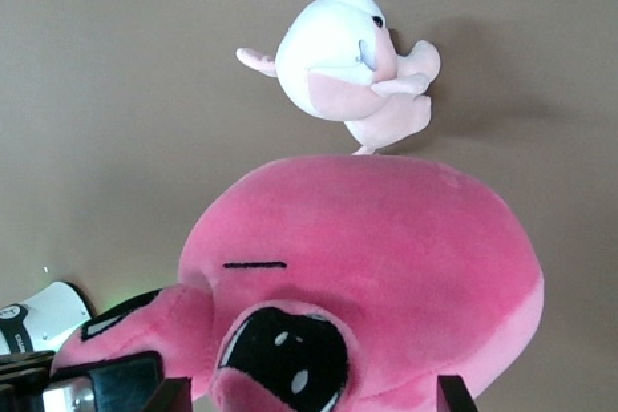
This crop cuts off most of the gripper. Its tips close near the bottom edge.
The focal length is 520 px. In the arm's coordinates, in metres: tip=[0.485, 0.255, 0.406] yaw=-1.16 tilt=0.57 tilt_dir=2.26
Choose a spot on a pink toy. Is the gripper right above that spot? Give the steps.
Pink toy: at (346, 279)
Spot straight below the gripper: (313, 392)
Error right in the picture ~ -0.006 m (measured parallel to the ground, though from here the point appears right of the landing spot)
Error up in the picture ~ 0.026 m
Picture right, in the arm's axes = (cos(yaw), sin(yaw)) = (cos(-1.16), sin(-1.16)) = (0.399, -0.917)
Picture up, in the arm's axes = (-sin(yaw), cos(yaw)) = (0.917, 0.399)
Move = error right * picture right + error up * picture up = -0.006 * (0.399, -0.917) + 0.026 * (0.917, 0.399) = (0.021, 0.016) m
Target = tip + move = (0.485, 0.255) + (0.021, 0.016) = (0.506, 0.271) m
Length of the move = sqrt(0.021**2 + 0.016**2) = 0.026 m
Lined up (within 0.02 m)? 0.026 >= 0.02, so no
